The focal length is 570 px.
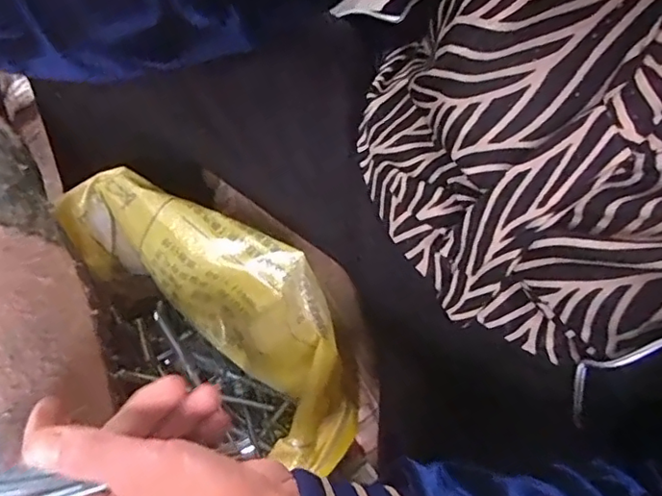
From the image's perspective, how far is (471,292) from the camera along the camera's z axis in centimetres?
32.6

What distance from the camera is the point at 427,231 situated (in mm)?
349

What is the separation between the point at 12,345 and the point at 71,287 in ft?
0.226

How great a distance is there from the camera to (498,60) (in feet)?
0.821

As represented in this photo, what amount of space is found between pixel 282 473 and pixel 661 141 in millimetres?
203

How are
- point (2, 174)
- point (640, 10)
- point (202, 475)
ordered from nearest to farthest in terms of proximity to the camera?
point (640, 10) → point (202, 475) → point (2, 174)

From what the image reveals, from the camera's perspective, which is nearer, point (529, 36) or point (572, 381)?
point (529, 36)

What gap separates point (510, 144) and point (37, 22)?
0.831ft

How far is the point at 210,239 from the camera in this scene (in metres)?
0.447

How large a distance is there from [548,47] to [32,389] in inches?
11.86

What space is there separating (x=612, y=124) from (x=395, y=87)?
186 mm

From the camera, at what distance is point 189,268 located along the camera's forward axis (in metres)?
0.452

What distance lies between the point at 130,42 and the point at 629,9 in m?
0.267

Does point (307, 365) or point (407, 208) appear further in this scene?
point (307, 365)

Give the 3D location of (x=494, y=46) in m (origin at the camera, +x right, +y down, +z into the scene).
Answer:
(0.069, -0.086, 0.247)

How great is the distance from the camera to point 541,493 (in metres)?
0.254

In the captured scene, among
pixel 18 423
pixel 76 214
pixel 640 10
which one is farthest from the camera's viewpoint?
pixel 76 214

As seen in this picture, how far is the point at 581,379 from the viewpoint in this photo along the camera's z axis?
33.0 cm

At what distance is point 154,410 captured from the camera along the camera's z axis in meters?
0.275

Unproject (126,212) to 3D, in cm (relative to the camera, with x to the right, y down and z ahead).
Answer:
(-16.4, -2.8, 45.6)

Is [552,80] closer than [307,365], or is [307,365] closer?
[552,80]

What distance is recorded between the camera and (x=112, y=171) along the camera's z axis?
45.7 cm

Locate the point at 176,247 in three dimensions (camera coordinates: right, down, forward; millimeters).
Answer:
(-123, 0, 452)
